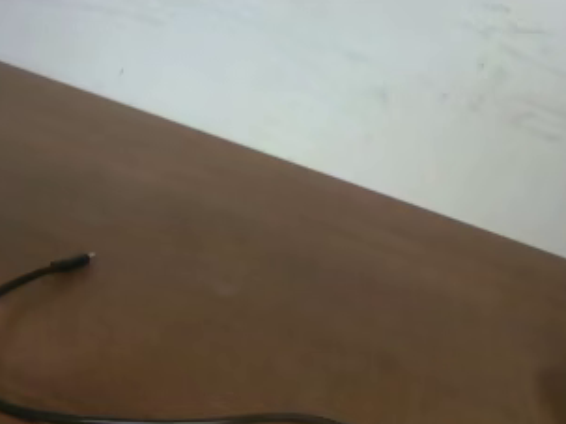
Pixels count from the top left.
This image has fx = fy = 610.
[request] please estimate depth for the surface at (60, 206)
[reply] Estimated at 48.3 centimeters.
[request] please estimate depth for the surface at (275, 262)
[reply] Estimated at 47.3 centimeters.
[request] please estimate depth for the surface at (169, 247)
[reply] Estimated at 46.2 centimeters.
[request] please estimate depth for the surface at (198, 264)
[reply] Estimated at 44.9 centimeters.
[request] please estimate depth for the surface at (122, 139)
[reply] Estimated at 61.5 centimeters.
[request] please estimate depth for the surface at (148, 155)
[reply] Estimated at 59.3 centimeters.
